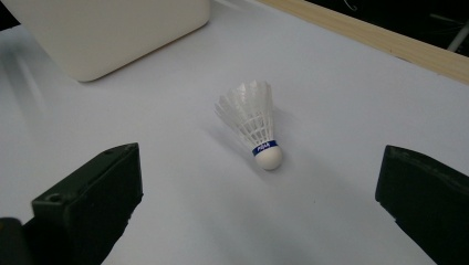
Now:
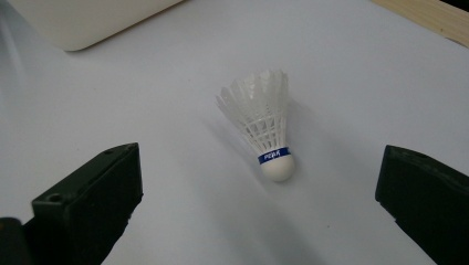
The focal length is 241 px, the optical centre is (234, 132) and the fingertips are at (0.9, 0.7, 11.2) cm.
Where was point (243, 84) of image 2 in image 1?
[236, 92]
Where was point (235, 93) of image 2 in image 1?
[230, 99]
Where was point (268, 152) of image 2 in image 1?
[260, 145]
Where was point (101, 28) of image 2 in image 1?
[112, 61]
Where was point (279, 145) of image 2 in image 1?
[268, 139]
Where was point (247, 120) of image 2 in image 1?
[241, 121]
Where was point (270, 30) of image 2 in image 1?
[254, 56]
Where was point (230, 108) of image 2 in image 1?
[227, 112]
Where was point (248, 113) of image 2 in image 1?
[241, 114]
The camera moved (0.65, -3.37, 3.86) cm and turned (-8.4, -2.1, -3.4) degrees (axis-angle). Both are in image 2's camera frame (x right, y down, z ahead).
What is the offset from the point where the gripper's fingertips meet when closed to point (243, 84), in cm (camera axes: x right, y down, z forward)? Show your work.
In image 1: (236, 92)
Lens distortion: small
Without the rotation = (236, 92) rotated by (8.4, 2.1, 3.4) degrees = (249, 55)
Parallax in y = 55 - 84 = -29 px
Pixels from centre = 55 - 132 = -77 px
Depth = (focal length · move down - pixels from centre · move ahead) / parallax = (241 · (-3.37) - (-77) · 3.86) / (-29) = (-812.17 - (-297.22)) / (-29) = -514.95 / (-29) = 17.8 cm
Right of the camera = (x - centre x) · depth / focal length = (243 - 234) · 17.8 / 241 = 0.7 cm
Down from the camera = (y - centre y) · depth / focal length = (84 - 132) · 17.8 / 241 = -3.5 cm
Offset = (right, down, depth) - fingertips = (0.7, -3.5, 17.8) - (0.9, 0.7, 11.2) = (-0.2, -4.2, 6.6) cm
If I closed now, would that point be between the fingertips? no
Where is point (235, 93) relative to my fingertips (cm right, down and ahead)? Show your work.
In image 1: (230, 99)
Lens distortion: small
Without the rotation = (230, 99) rotated by (8.4, 2.1, 3.4) degrees = (242, 62)
Parallax in y = 62 - 93 = -31 px
Pixels from centre = 62 - 132 = -70 px
Depth = (focal length · move down - pixels from centre · move ahead) / parallax = (241 · (-3.37) - (-70) · 3.86) / (-31) = (-812.17 - (-270.2)) / (-31) = -541.97 / (-31) = 17.5 cm
Right of the camera = (x - centre x) · depth / focal length = (235 - 234) · 17.5 / 241 = 0.1 cm
Down from the camera = (y - centre y) · depth / focal length = (93 - 132) · 17.5 / 241 = -2.8 cm
Offset = (right, down, depth) - fingertips = (0.1, -2.8, 17.5) - (0.9, 0.7, 11.2) = (-0.8, -3.5, 6.3) cm
If I closed now, would that point be between the fingertips? no
